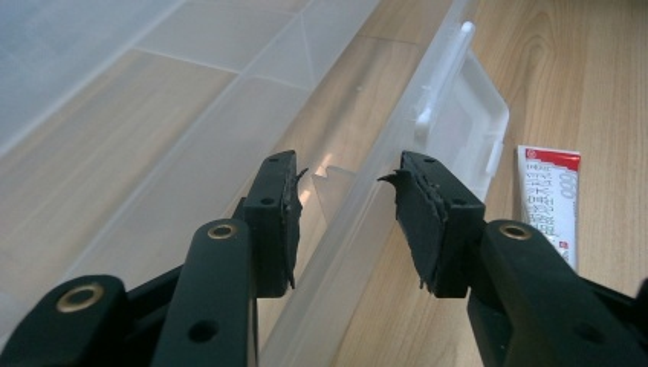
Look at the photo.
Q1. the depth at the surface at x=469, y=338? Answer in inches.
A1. 6.3

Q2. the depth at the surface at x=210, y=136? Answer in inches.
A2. 10.6

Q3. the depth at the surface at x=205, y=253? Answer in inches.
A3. 2.7

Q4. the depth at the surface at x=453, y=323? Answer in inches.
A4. 6.5

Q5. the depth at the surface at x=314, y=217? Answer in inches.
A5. 8.3

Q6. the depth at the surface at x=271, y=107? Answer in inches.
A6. 10.9

